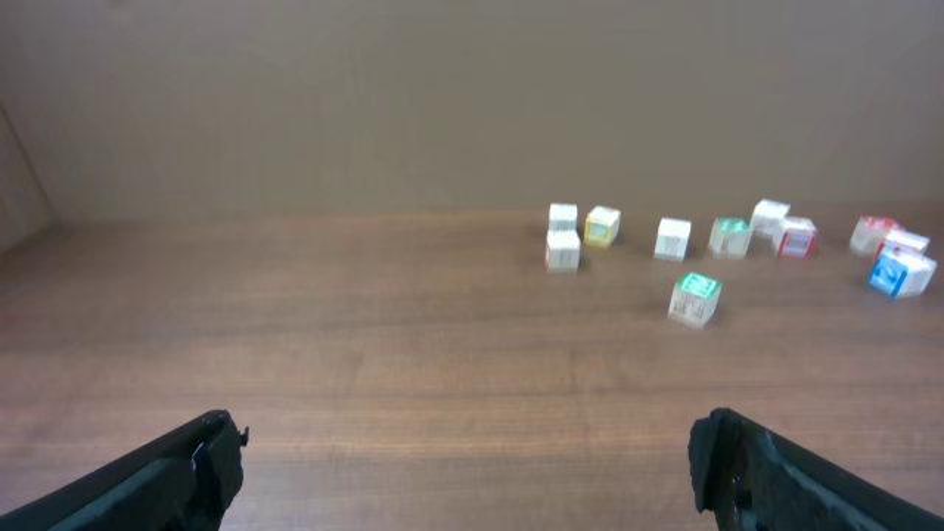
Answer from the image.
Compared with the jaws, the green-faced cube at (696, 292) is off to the right.
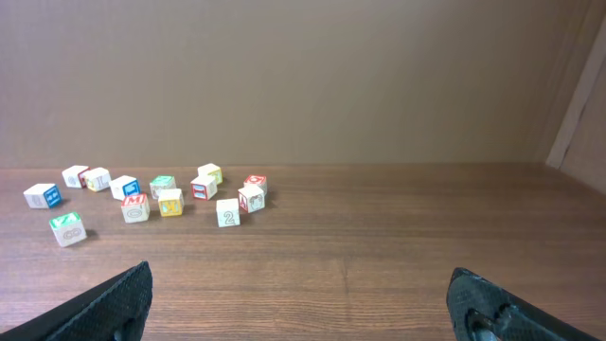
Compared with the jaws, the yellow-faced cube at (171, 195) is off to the left.
